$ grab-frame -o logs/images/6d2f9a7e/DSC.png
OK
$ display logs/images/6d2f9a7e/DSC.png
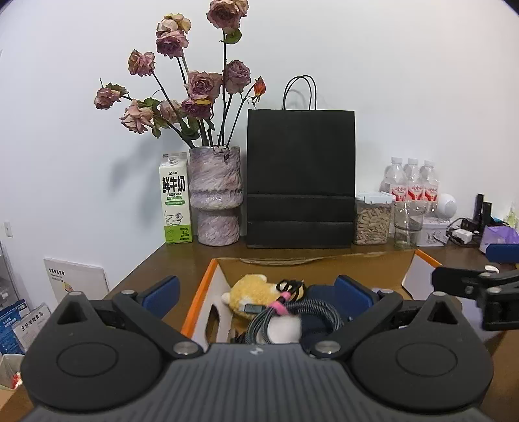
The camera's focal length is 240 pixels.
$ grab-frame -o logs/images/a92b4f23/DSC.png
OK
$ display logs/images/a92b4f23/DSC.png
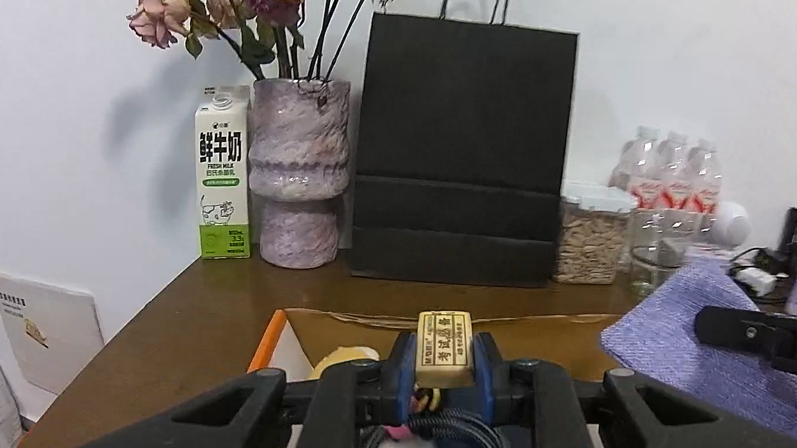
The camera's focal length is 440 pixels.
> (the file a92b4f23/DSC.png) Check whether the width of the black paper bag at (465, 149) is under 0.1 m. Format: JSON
{"estimate": false}
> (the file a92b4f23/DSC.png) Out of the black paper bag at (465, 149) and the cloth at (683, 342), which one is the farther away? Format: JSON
{"estimate": "black paper bag"}
